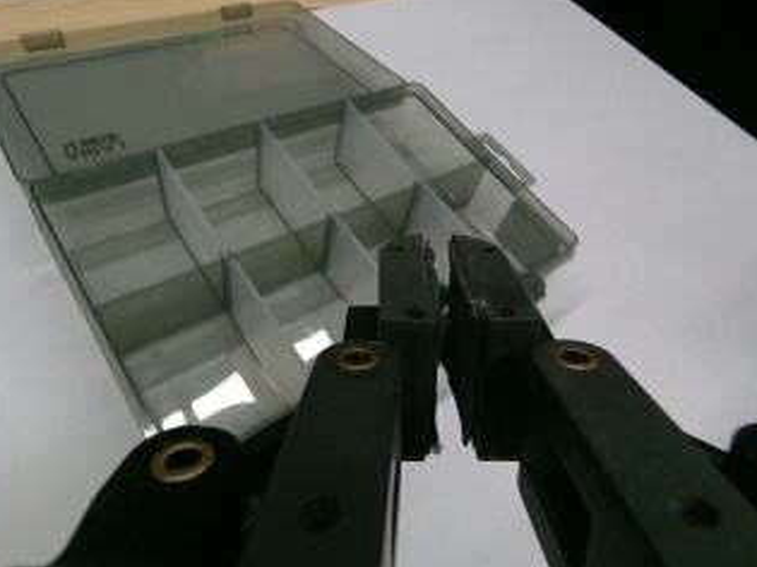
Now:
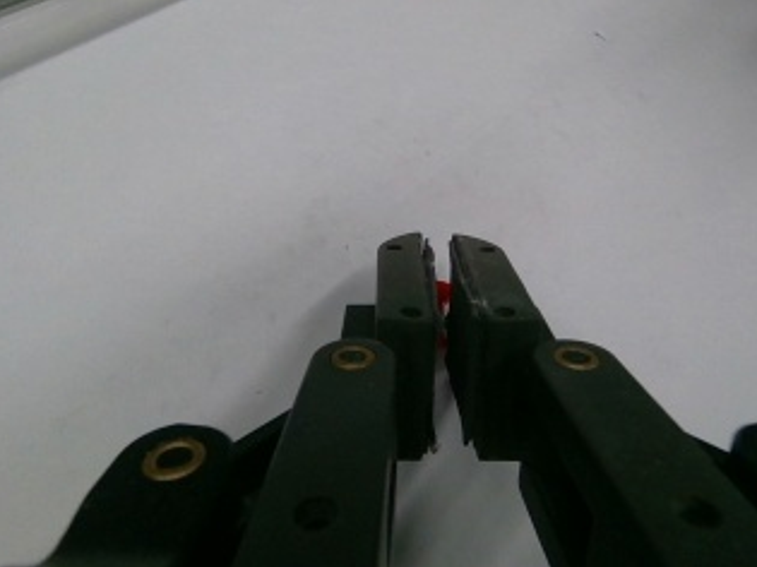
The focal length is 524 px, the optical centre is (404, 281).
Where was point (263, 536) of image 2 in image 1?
on the gripper
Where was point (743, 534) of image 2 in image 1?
on the gripper
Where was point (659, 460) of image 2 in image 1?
on the gripper
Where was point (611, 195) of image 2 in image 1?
out of view
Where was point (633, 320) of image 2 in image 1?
out of view
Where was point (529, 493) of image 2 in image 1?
on the gripper
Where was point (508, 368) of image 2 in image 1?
on the gripper
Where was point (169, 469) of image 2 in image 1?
on the gripper
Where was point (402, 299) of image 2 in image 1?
on the gripper
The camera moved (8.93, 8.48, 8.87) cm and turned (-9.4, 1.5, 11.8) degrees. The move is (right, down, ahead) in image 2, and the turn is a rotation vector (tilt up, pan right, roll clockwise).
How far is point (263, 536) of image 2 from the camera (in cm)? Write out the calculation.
In image 1: it moves with the camera, so can't triangulate
Depth ≈ 4.6 cm
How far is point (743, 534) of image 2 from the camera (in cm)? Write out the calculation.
In image 1: it moves with the camera, so can't triangulate
Depth ≈ 4.5 cm
